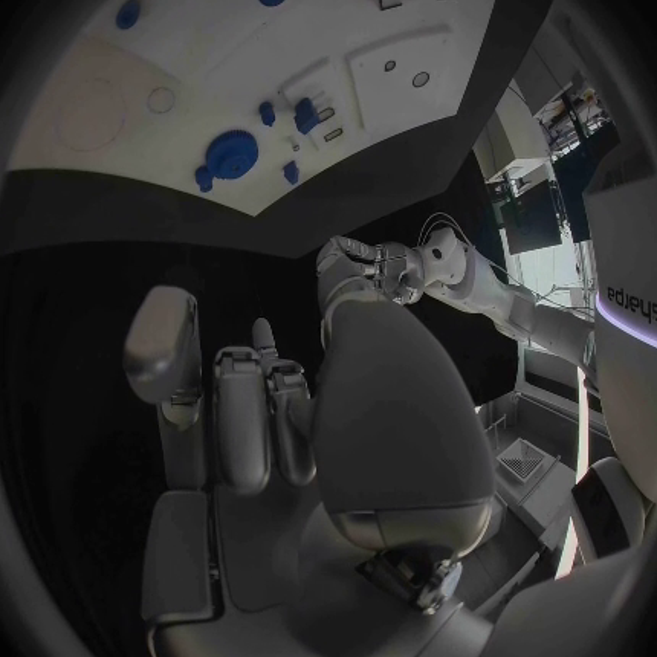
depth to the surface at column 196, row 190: 21.7 cm
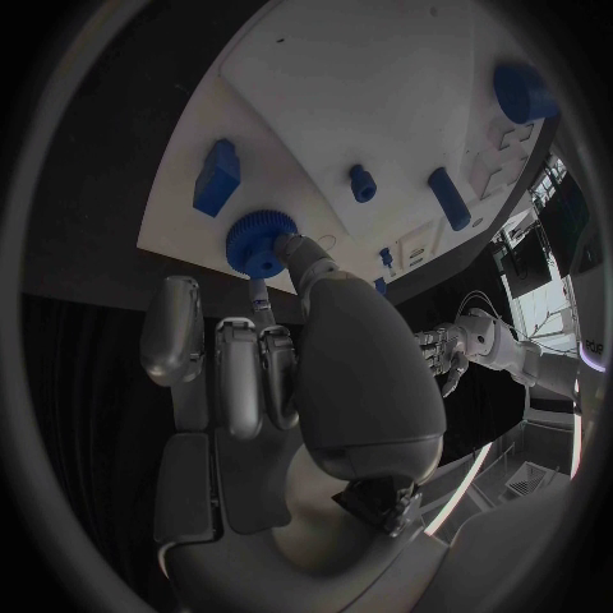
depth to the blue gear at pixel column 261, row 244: 12.2 cm
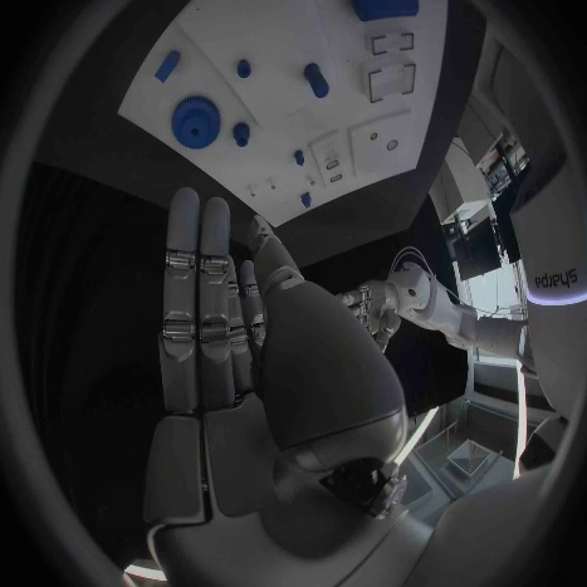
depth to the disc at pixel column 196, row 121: 13.8 cm
